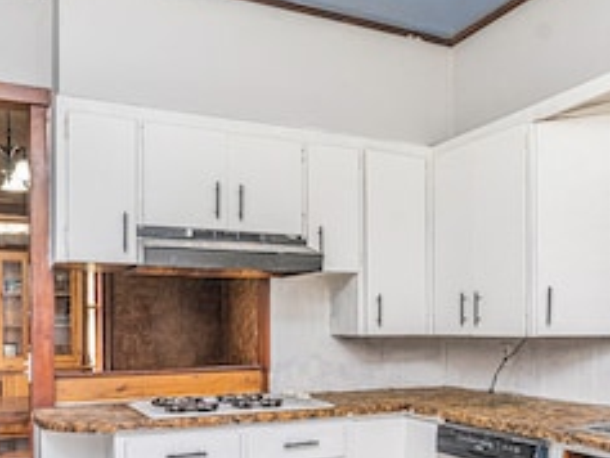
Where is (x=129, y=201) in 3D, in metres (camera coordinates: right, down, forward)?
(-0.72, -0.09, 3.04)

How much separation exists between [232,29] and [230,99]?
342mm

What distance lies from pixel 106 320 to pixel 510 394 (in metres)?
2.15

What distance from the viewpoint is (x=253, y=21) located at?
3.74 meters

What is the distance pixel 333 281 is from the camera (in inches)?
146

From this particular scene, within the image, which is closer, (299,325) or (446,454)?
(446,454)

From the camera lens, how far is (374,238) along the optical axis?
11.4 ft

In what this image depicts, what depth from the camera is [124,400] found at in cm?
331

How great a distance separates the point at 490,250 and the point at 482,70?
1254 mm

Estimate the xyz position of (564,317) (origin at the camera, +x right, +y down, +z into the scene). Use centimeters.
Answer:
(109, 38, 284)

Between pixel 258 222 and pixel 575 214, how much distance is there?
139cm

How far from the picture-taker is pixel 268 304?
11.8 ft

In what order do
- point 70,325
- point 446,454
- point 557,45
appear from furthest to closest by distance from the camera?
point 70,325 → point 557,45 → point 446,454

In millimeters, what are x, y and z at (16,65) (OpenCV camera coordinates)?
(-1279, -702, 3427)

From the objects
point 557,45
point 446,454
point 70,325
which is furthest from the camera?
point 70,325

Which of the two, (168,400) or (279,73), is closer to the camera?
(168,400)

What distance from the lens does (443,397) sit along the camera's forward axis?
3.33 metres

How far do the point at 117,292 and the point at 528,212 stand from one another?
219cm

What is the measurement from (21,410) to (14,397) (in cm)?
116

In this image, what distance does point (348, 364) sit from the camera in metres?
3.72

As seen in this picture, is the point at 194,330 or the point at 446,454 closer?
the point at 446,454

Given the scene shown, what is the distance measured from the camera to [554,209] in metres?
2.91

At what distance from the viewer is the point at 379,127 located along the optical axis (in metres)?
4.02
